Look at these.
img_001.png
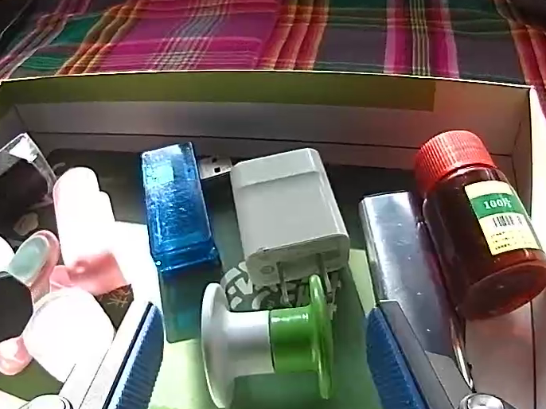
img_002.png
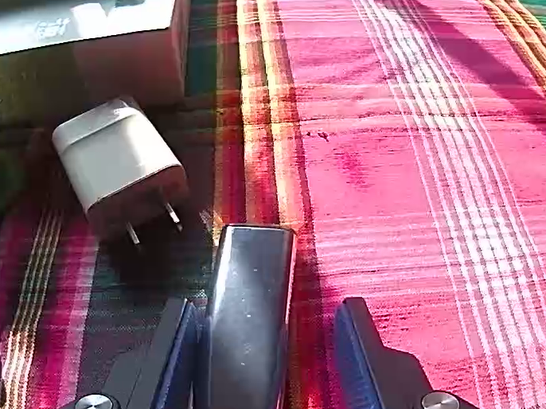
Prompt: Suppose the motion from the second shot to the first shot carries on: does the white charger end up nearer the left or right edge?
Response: right

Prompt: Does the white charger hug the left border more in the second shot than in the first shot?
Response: yes

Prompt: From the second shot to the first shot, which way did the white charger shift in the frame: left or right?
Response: right

